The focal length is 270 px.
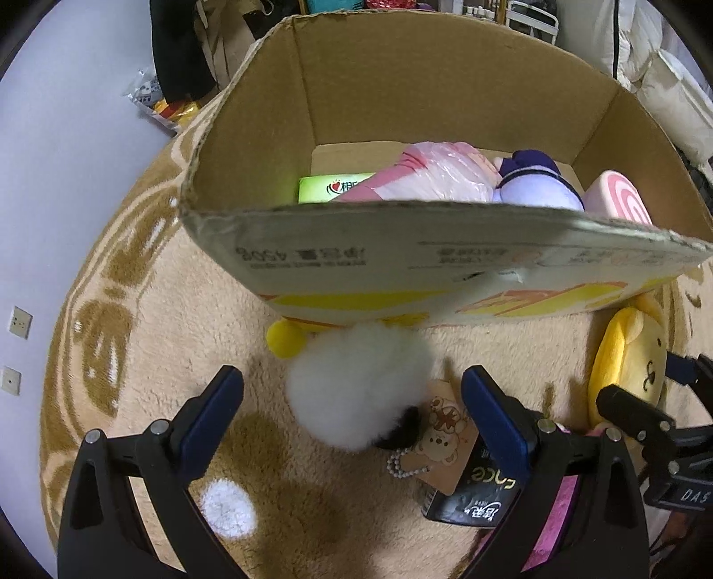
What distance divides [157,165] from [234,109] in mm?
303

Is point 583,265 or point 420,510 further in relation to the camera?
point 420,510

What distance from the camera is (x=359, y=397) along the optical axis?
0.315ft

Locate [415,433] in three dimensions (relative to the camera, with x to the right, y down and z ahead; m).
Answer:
(0.028, 0.064, 0.109)

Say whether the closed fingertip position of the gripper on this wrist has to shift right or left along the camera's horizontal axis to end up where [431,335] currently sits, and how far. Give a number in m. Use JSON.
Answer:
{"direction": "right", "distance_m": 0.043}

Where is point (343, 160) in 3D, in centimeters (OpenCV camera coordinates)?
(-0.6, -9.3, 18.1)

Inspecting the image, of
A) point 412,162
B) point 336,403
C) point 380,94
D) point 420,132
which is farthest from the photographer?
point 420,132

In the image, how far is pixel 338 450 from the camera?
12.0 centimetres

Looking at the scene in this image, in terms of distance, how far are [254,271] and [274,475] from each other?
11.5cm

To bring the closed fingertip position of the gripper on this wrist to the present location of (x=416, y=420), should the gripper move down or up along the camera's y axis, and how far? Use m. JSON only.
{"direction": "down", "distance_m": 0.022}

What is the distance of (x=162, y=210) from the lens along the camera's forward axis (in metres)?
0.194

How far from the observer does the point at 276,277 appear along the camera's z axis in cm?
6.3

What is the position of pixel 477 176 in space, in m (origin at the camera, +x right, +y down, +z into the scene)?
(0.068, -0.062, 0.130)

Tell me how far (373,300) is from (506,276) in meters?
0.040

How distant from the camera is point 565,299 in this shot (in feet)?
0.317

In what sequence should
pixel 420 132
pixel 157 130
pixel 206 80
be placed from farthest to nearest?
1. pixel 157 130
2. pixel 206 80
3. pixel 420 132

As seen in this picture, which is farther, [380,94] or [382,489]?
[380,94]

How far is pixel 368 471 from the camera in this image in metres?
0.115

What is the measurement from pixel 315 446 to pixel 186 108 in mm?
1095

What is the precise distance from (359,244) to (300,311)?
54mm

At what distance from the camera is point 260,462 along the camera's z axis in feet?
0.387

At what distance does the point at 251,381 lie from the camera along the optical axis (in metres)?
0.138

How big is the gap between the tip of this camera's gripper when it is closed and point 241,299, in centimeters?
7.7

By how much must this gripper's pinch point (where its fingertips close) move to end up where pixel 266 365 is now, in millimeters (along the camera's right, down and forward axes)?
(-46, 6, 10)

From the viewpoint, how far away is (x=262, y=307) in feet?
0.502

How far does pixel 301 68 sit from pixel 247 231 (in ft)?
0.478

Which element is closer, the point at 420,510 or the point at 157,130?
the point at 420,510
